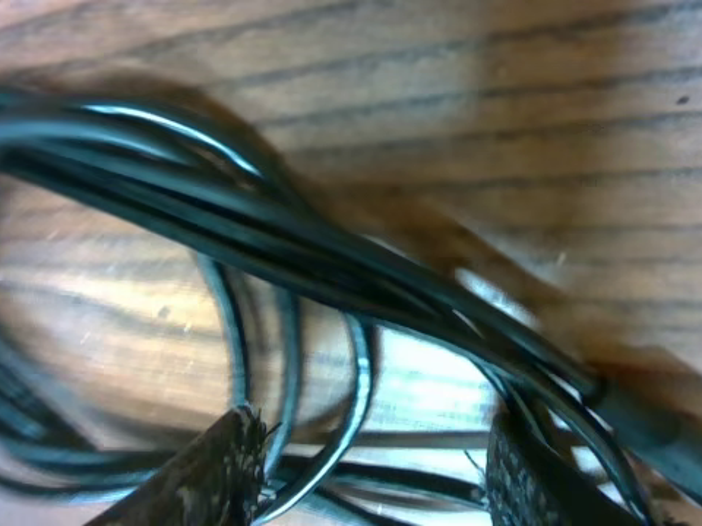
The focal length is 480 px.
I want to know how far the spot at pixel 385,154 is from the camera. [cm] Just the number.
7.9
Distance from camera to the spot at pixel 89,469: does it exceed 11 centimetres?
yes
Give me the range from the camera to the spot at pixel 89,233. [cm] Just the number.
11.0
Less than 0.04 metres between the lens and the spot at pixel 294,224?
no
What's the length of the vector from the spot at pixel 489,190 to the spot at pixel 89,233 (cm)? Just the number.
8.8
